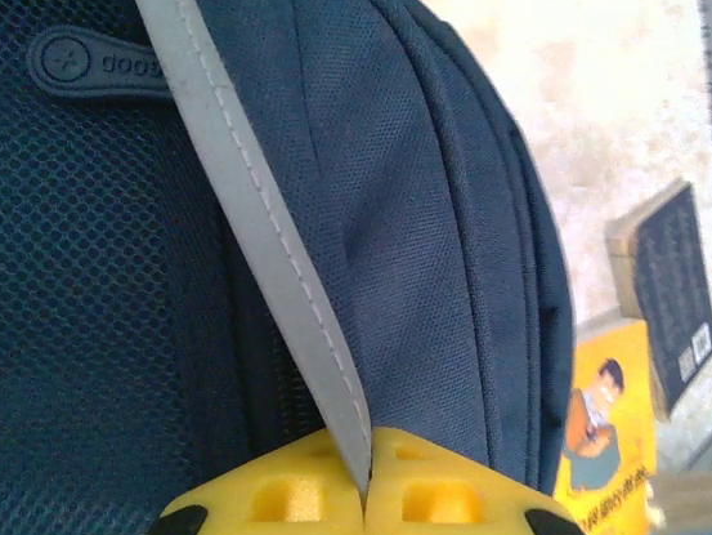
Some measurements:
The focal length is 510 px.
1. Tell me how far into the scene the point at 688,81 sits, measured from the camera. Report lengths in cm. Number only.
46.6
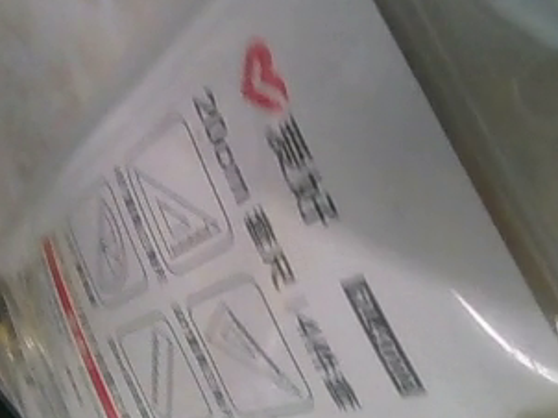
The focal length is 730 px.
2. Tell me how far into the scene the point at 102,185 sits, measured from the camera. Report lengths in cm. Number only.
15.8
